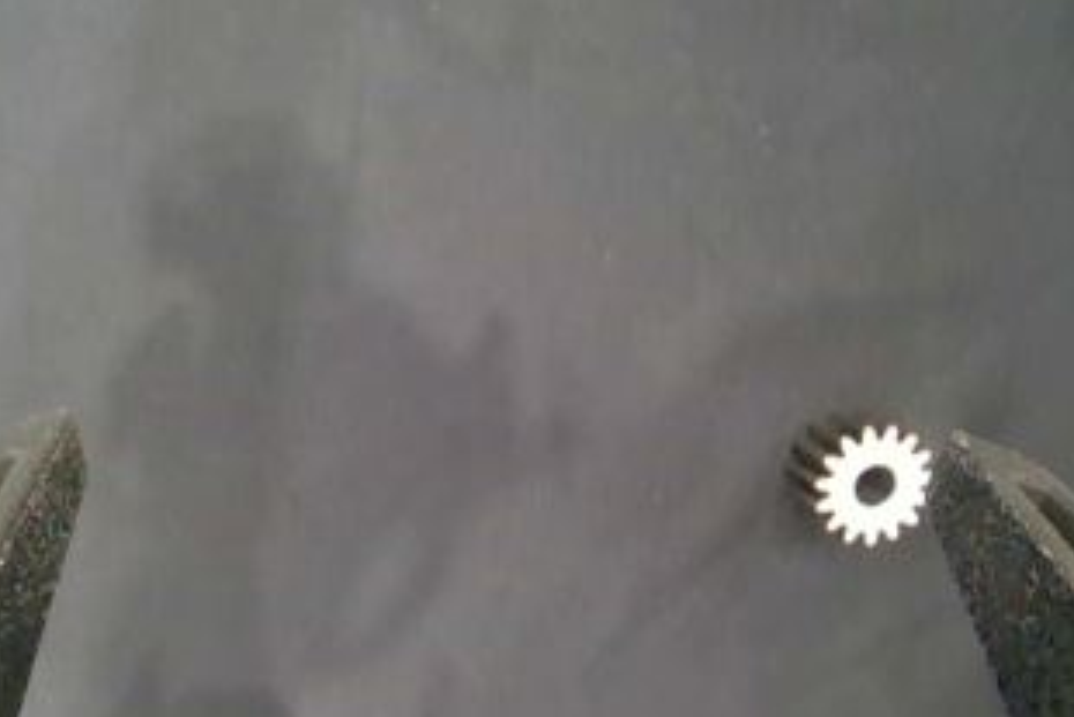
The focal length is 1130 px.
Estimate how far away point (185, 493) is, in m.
0.379
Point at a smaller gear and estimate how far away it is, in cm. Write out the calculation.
Pixel: (857, 465)
Edge pixels: (860, 427), (860, 542)
Size in pixels = 542 - 427 = 115 px
Physical size ≈ 3.9 cm
Distance from the camera = focal length · physical size / size in pixels = 1130 · 3.9 / 115 = 38.3 cm
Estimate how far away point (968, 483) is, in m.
0.119
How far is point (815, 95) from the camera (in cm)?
36.2
